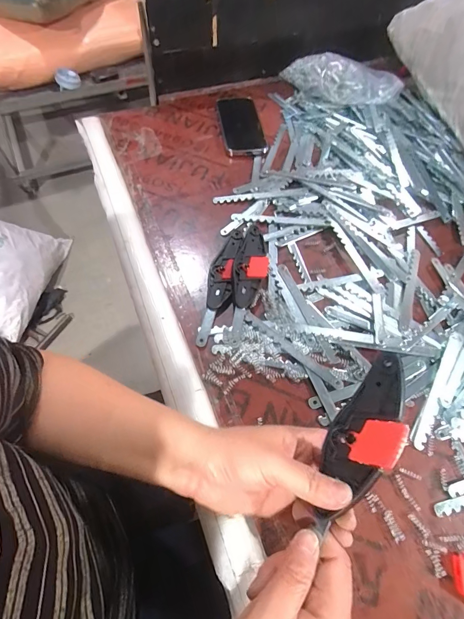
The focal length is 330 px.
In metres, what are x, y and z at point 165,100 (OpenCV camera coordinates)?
(-0.125, -0.388, 0.613)

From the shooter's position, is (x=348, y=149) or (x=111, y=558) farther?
(x=348, y=149)

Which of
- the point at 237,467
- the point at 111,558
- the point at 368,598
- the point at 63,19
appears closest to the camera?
the point at 237,467

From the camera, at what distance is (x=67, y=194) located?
145.5cm

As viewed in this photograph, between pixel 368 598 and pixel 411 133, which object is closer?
pixel 368 598

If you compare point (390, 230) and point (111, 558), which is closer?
point (111, 558)

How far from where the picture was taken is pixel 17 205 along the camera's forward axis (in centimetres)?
142.8

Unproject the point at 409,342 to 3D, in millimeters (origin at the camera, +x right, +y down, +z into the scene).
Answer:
(217, 40, 402)

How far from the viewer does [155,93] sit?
0.61 meters

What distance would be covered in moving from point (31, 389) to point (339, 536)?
0.27m

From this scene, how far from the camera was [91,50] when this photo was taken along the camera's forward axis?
3.937 ft

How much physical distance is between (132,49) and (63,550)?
1515mm

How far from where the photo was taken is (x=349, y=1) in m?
0.58

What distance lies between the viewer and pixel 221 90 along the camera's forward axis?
0.63 meters

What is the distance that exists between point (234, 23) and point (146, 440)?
671mm

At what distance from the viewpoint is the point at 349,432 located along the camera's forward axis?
24.4 centimetres

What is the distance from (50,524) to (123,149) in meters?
0.53

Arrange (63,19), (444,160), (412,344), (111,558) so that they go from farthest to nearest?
1. (63,19)
2. (444,160)
3. (412,344)
4. (111,558)

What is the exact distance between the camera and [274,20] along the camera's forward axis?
1.836 feet

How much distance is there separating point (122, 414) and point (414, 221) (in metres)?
0.49

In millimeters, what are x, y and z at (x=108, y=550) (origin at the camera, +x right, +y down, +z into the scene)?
(-128, 249, 342)

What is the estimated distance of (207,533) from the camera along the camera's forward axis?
0.31 meters

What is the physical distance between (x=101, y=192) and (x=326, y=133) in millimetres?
394
